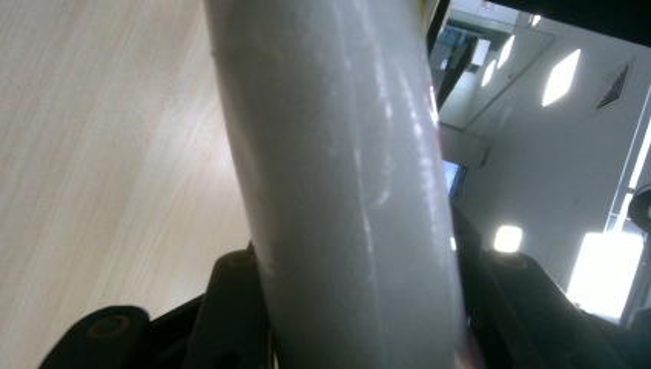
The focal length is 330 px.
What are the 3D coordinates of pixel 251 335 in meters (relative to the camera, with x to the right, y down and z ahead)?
(-0.013, 0.026, 0.058)

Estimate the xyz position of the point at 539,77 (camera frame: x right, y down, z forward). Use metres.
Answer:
(2.221, -1.101, 3.425)

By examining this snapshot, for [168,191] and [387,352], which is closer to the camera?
[387,352]

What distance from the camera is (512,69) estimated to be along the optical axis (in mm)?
3650

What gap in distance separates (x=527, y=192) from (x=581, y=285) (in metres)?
1.068

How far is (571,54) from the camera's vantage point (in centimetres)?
313.8

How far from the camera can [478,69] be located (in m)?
3.693

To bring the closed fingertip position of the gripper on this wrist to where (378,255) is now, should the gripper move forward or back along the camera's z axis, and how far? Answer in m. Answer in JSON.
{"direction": "back", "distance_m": 0.051}

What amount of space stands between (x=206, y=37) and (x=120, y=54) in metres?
0.084

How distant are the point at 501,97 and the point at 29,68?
13.805 ft

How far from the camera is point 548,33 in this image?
135.68 inches

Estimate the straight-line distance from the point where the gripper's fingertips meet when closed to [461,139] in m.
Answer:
3.958

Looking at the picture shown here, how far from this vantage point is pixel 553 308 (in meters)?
0.060

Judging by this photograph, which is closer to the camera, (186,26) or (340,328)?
(340,328)

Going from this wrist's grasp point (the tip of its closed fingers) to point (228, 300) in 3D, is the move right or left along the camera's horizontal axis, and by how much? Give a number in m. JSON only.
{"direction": "left", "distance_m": 0.028}

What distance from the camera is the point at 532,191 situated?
3.129m

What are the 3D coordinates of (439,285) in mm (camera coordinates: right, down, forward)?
(22, 20, 65)

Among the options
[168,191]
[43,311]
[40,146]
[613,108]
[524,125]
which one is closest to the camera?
[40,146]

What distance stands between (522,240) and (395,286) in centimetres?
358.3

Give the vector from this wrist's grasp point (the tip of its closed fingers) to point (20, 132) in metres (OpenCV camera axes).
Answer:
(-0.150, -0.030, 0.041)

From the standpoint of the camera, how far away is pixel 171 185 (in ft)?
0.927

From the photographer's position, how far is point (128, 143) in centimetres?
21.9

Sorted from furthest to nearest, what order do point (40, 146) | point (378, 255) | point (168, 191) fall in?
1. point (168, 191)
2. point (40, 146)
3. point (378, 255)

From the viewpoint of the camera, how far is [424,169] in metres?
0.063

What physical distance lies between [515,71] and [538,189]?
4.631 ft

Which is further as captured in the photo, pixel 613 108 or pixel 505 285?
pixel 613 108

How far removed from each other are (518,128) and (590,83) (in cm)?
75.6
